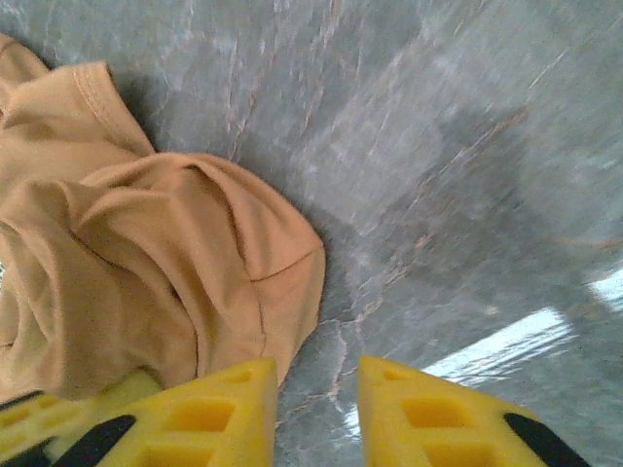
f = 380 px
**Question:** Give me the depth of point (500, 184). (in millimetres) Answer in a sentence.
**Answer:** Seen from the camera, point (500, 184) lies at a depth of 130 mm.

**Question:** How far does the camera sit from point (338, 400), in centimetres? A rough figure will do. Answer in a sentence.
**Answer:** Looking through the camera, point (338, 400) is about 17 cm away.

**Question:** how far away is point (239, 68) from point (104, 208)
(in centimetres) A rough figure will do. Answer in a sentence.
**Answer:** Taking depth into account, point (104, 208) and point (239, 68) are 8 cm apart.

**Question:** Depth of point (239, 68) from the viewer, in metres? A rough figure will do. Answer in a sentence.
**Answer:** From where the picture was taken, point (239, 68) is about 0.16 m away.

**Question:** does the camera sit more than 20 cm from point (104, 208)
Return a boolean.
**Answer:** false

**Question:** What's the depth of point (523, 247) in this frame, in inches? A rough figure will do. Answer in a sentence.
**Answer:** The camera sees point (523, 247) at a depth of 5 in.

